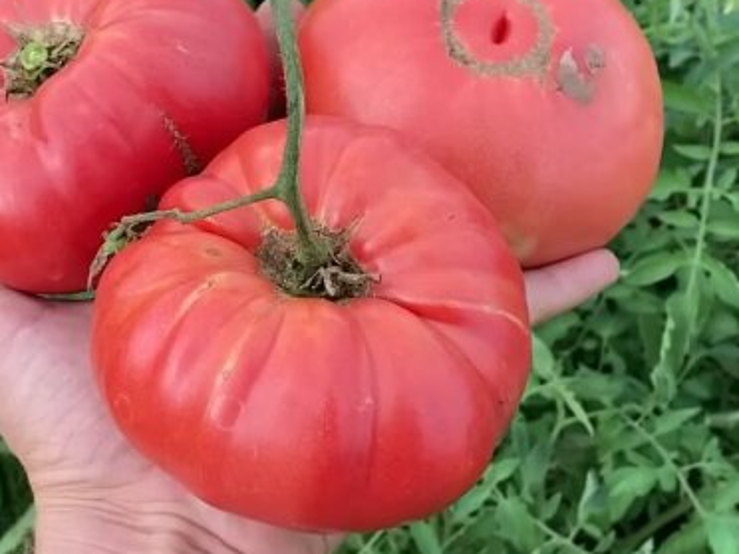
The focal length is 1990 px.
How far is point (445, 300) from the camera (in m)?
0.531
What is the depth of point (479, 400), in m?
0.530
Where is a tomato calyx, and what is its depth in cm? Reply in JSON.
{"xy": [310, 273], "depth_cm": 53.2}
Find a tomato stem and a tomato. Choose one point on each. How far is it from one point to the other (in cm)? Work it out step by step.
Tomato stem: pixel (293, 84), depth ~ 49.2 cm
Tomato: pixel (306, 356), depth ~ 51.4 cm
Difference across the image ~ 6.9 cm
Depth difference = 51.4 - 49.2 = 2.2 cm
Distance = sqrt(difference across the image**2 + depth difference**2) = sqrt(6.9**2 + 2.2**2) = 7.2 cm
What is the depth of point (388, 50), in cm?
62.6
